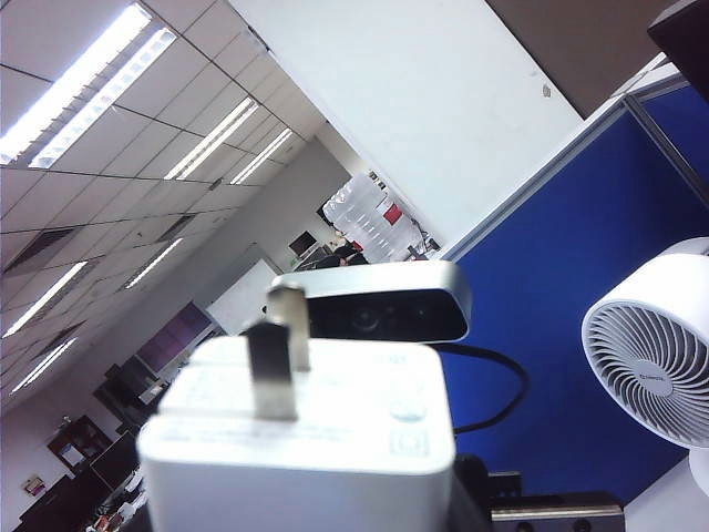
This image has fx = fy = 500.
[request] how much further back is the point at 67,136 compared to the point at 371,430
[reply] About 122.6 inches.
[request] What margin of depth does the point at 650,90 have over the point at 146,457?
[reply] About 21.1 inches.
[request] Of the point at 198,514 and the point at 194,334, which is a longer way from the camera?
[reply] The point at 194,334.
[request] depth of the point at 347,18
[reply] About 87.7 inches.
